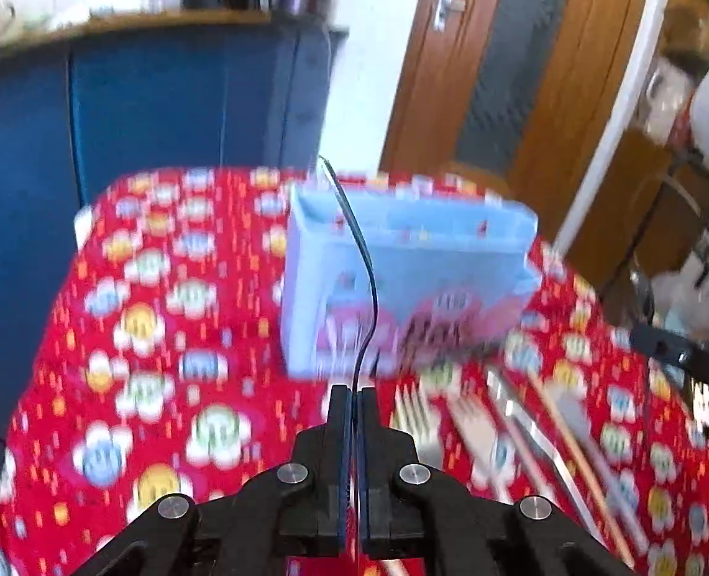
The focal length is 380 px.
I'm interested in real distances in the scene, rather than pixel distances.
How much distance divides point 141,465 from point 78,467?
0.04m

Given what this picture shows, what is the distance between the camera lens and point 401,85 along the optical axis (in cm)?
140.7

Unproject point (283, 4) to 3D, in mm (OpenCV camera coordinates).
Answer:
(-263, -1052, 1119)

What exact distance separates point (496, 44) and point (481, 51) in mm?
71

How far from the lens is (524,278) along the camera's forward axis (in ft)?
0.94

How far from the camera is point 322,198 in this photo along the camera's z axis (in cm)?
24.3

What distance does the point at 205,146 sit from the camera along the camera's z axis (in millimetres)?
887

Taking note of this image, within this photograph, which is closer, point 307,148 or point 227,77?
point 227,77

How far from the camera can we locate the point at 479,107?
1.37 meters

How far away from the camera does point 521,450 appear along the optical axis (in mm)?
225

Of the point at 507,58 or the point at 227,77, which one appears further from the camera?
the point at 507,58

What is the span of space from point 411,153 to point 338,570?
1.59 m

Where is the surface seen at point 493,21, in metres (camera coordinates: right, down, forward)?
(0.529, -1.031, 1.147)

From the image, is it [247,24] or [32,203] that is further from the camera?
[247,24]

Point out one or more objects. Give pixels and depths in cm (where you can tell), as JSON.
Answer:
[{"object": "red flowered tablecloth", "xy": [160, 343], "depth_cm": 25.4}, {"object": "cluttered shelf", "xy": [707, 77]}, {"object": "metal fork", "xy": [366, 269], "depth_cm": 21.1}, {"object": "flat metal utensil", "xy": [527, 431], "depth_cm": 24.1}, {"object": "wooden door", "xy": [522, 46], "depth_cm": 117.2}, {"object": "light blue utensil holder", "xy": [428, 258], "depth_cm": 21.7}]

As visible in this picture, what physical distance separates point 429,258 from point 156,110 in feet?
2.37

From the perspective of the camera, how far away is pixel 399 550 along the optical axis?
0.208 feet

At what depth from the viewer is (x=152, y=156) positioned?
2.325ft
